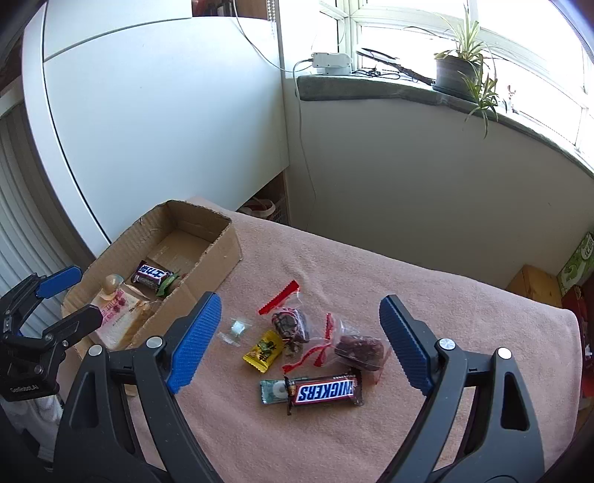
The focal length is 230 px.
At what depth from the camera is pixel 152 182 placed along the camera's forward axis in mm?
368

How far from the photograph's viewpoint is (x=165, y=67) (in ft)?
0.937

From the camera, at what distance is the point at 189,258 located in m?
0.315

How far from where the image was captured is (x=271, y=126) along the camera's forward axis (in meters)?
0.642

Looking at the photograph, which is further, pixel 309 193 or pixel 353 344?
pixel 309 193

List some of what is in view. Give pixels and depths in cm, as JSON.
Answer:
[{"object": "dark bar", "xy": [150, 275], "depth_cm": 26.8}, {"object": "white cabinet", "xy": [156, 112], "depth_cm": 31.8}, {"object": "cloth", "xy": [427, 297], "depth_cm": 24.3}]

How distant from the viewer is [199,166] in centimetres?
46.7

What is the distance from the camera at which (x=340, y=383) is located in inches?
6.71

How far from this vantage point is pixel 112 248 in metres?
0.264

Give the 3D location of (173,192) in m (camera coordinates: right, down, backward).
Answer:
(-0.260, -0.089, -0.423)

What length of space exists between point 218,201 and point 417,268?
0.475 m

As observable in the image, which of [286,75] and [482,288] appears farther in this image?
[286,75]

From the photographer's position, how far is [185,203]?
0.319 m

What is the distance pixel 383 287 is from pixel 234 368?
0.196 meters

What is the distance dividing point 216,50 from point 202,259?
46.3cm

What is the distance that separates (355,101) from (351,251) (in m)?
0.462

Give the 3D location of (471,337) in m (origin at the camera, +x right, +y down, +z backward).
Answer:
(0.203, 0.120, -0.191)

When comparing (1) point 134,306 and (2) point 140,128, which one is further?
(2) point 140,128
